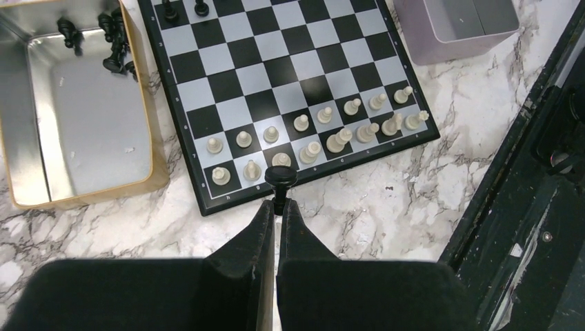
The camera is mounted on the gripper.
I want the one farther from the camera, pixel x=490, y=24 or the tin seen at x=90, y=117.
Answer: pixel x=490, y=24
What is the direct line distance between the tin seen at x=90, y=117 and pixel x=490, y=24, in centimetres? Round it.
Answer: 49
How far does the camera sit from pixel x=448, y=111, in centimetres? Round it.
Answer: 37
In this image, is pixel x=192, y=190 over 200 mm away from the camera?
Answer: yes
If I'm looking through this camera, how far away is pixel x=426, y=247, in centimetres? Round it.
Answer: 34
